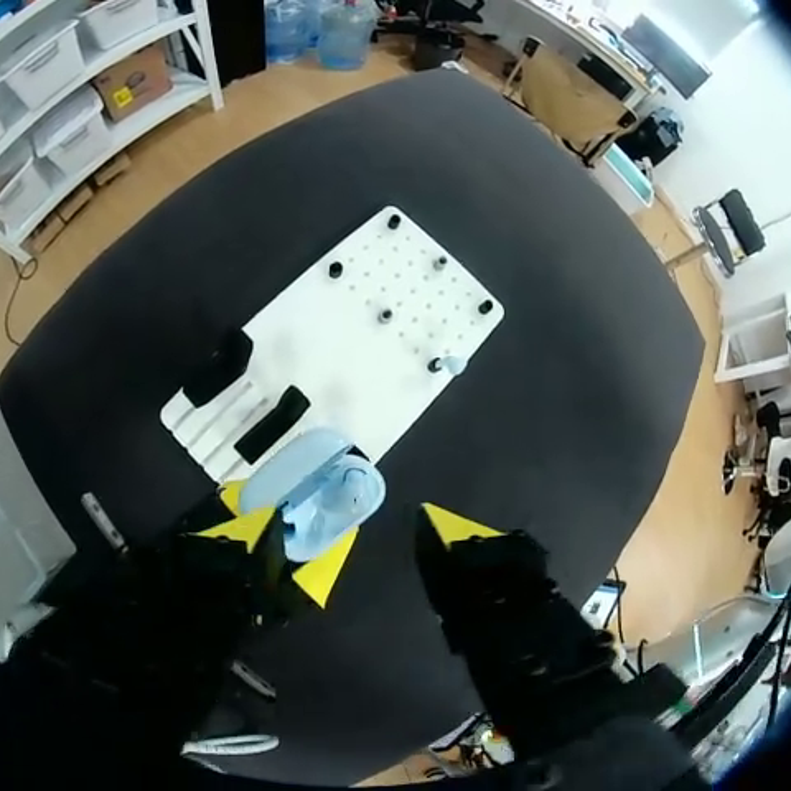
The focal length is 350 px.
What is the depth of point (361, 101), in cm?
34.7
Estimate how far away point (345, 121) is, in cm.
33.7
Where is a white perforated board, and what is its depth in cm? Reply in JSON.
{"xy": [361, 371], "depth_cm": 28.9}
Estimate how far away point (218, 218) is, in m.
0.298
